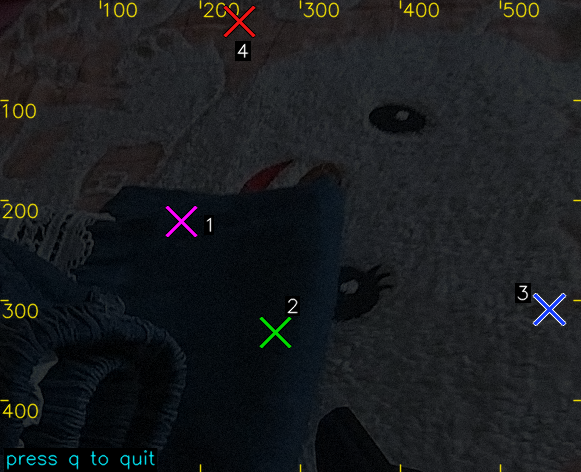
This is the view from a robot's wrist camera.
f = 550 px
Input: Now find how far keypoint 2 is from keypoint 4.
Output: 11.7 inches
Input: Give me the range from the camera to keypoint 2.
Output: 7.2 inches
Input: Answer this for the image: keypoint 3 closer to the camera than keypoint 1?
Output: Yes
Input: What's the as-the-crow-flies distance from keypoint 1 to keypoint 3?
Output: 5.8 inches
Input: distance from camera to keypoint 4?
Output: 15.8 inches
